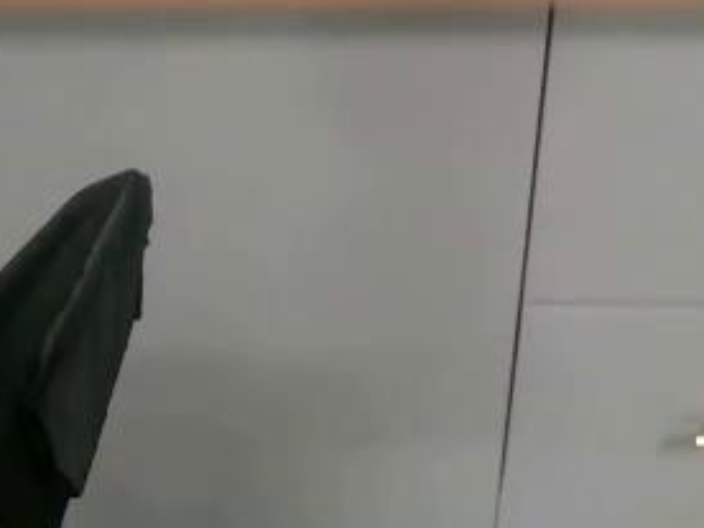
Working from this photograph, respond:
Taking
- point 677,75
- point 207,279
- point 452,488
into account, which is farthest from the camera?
point 452,488

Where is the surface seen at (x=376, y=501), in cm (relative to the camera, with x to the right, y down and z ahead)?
(2.1, 19.6, 70.3)

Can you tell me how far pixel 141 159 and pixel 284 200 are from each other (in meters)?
0.07

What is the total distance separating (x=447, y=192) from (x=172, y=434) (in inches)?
12.69

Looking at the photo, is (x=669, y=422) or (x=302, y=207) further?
(x=669, y=422)

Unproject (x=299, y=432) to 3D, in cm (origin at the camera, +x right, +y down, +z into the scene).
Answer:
(-3.7, 12.2, 62.0)

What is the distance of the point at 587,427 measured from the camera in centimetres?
59.2

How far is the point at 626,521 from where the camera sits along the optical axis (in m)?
0.71

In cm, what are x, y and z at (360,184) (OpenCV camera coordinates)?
(0.5, -4.1, 42.4)

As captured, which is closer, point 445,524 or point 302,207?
point 302,207

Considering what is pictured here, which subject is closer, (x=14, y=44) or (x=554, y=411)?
(x=14, y=44)

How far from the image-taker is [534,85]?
0.37 m

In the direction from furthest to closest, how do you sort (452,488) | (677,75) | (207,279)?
(452,488) > (207,279) > (677,75)

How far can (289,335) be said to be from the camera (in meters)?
0.53

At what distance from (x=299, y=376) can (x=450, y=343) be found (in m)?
0.11

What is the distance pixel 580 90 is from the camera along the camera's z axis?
0.37 m

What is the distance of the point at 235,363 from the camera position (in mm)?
556

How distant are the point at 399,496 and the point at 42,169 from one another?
40.6cm

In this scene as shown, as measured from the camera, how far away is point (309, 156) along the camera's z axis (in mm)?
411

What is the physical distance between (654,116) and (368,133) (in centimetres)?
13.5

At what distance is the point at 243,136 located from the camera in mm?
403

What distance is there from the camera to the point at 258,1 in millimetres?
329

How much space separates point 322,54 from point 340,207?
3.79 inches
